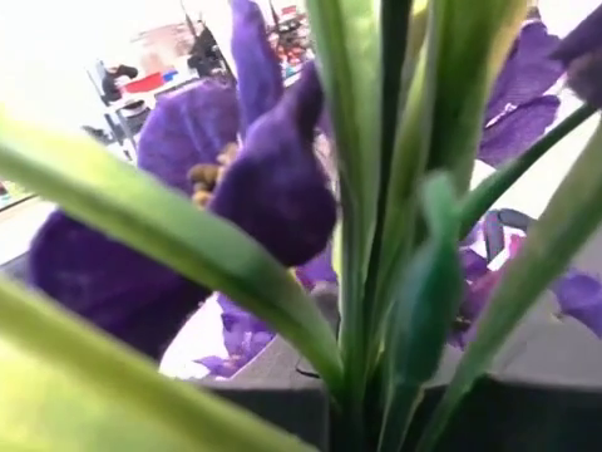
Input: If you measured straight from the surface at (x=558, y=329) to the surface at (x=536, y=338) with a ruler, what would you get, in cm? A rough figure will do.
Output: 3
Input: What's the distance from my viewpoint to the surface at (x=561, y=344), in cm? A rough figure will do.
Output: 45
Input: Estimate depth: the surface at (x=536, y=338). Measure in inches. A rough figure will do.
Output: 18
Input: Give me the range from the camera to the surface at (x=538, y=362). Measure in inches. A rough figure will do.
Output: 17
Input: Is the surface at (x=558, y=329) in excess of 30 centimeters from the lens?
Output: yes
